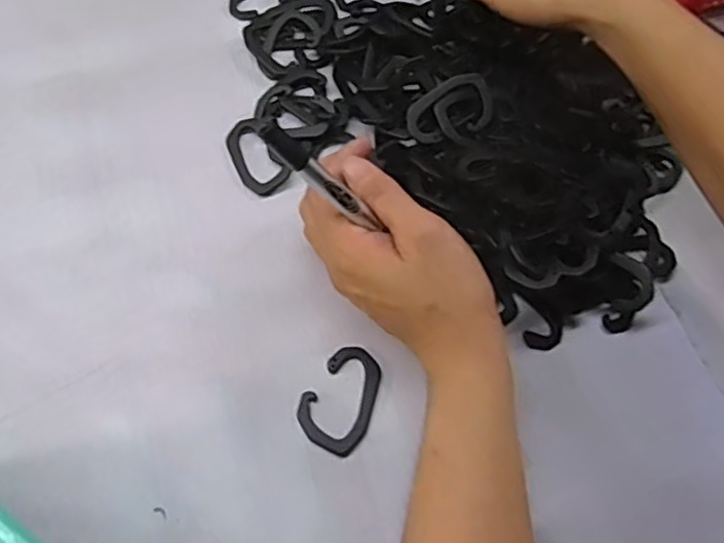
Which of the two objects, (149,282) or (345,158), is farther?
(149,282)

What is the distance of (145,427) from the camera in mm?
341

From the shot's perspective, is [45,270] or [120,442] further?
[45,270]

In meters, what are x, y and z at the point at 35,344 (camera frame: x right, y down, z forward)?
(-0.179, 0.038, 0.358)

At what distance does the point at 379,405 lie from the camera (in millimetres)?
354

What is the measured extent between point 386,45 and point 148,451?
0.283m

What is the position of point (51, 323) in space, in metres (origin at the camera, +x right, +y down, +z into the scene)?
(-0.173, 0.028, 0.363)

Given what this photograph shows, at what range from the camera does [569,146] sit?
1.264 feet

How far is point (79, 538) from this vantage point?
31.6cm

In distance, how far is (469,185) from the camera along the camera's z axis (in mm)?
363

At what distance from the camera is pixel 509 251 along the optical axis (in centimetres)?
34.1

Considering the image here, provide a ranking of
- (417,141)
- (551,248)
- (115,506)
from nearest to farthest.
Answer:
(115,506) → (551,248) → (417,141)

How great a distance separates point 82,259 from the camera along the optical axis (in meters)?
0.379

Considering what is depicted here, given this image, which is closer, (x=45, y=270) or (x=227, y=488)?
(x=227, y=488)

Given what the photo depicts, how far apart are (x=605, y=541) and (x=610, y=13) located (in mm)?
259

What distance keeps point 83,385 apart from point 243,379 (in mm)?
84

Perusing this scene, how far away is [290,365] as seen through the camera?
0.360m

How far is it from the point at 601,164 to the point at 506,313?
0.099 meters

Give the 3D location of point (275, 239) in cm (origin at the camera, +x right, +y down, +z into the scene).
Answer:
(-5.2, -2.0, 38.6)

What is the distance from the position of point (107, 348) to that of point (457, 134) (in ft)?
0.757

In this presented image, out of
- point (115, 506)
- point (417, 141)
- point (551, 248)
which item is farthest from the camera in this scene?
point (417, 141)

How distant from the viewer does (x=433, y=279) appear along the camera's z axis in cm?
30.4

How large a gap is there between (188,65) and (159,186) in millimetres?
98
